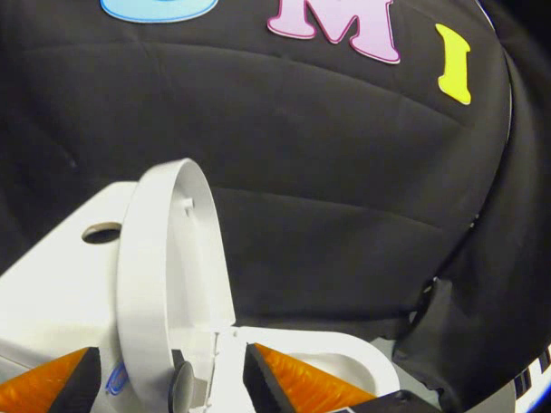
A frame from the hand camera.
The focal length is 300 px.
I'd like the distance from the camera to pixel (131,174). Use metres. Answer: 0.631 m
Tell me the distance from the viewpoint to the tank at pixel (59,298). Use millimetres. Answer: 162 mm
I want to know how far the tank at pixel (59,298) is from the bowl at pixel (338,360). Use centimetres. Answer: 55.0 cm
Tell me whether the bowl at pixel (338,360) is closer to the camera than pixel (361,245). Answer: yes
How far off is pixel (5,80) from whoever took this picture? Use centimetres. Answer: 43.1 cm
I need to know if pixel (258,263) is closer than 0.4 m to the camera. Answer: no
